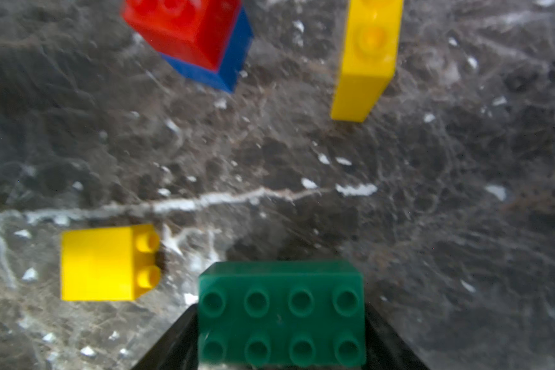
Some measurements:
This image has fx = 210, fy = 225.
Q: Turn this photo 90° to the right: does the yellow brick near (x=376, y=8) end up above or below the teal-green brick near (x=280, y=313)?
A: below
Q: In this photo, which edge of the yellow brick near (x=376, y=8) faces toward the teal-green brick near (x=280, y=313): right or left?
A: left
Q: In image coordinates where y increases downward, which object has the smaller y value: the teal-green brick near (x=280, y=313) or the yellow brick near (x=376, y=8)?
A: the yellow brick
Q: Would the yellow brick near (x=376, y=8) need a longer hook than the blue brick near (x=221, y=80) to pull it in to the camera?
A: no
